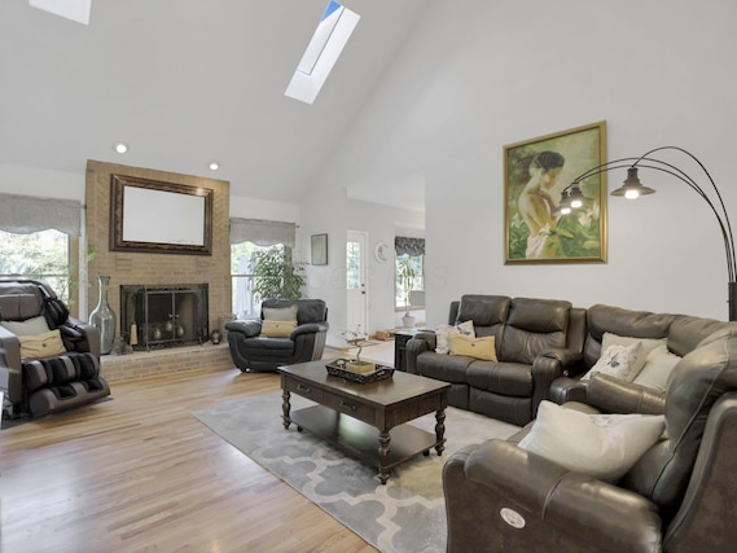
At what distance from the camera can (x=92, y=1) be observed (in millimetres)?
3789

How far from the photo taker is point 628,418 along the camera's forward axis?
1.45 meters

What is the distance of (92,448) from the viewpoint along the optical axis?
9.58 feet

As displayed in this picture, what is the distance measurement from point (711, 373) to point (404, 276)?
7.75m

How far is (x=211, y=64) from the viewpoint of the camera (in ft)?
15.5

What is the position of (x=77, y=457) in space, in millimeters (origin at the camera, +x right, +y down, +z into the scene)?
(-1944, 1209, 2783)

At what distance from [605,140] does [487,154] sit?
3.85 feet

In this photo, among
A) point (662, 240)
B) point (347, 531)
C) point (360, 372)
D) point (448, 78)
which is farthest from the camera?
point (448, 78)

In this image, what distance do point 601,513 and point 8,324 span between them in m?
4.62

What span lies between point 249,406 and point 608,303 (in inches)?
133

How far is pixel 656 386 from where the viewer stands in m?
2.46

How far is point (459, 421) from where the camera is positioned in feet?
11.4

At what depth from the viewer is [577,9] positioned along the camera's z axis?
3.91 metres

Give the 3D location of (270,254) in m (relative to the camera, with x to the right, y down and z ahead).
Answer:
(-1.59, -0.35, 6.75)

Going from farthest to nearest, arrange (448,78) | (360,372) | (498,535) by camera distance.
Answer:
(448,78) > (360,372) > (498,535)

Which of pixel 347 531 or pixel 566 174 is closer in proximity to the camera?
pixel 347 531

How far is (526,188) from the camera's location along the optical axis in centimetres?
428

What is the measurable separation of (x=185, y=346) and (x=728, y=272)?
5.73 meters

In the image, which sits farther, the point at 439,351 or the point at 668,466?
the point at 439,351

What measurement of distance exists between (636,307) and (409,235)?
5.21 meters

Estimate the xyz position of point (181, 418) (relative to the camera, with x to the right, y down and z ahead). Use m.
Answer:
(-1.57, 1.20, 3.52)

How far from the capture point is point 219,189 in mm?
6092

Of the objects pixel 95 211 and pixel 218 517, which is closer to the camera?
pixel 218 517
